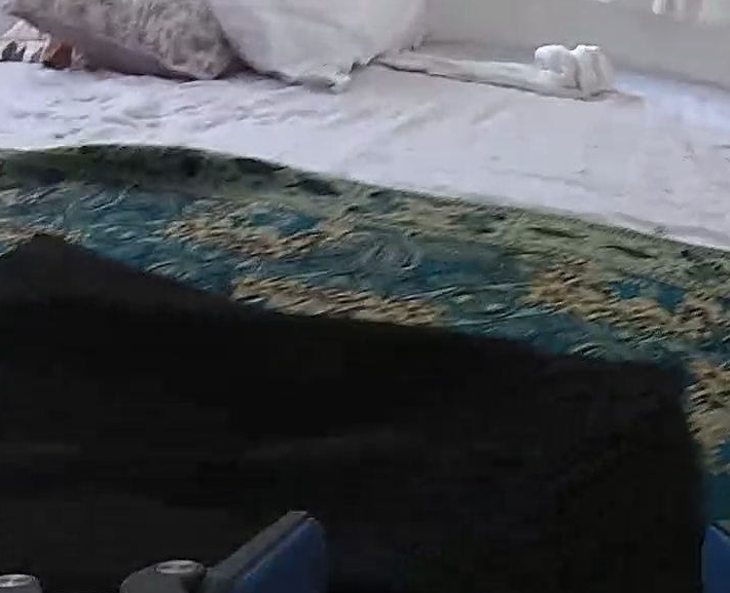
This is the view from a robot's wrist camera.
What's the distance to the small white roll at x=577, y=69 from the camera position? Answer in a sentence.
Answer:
The distance between the camera and the small white roll at x=577, y=69 comes out to 112.4 cm.
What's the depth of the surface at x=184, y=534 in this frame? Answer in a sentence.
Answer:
The picture puts the surface at x=184, y=534 at a depth of 19.2 cm.
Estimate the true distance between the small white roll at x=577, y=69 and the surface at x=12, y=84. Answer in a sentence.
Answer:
As the crow flies, the small white roll at x=577, y=69 to the surface at x=12, y=84 is 87.8 cm.
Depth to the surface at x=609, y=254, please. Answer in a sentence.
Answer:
From where the picture was taken, the surface at x=609, y=254 is about 48.2 cm away.
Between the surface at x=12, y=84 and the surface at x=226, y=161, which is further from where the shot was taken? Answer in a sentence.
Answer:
From the camera's viewpoint, the farther of the surface at x=226, y=161 and the surface at x=12, y=84 is the surface at x=12, y=84.
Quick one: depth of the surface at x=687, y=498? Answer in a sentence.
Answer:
Along the camera's viewing axis, the surface at x=687, y=498 is 20.0 cm out.
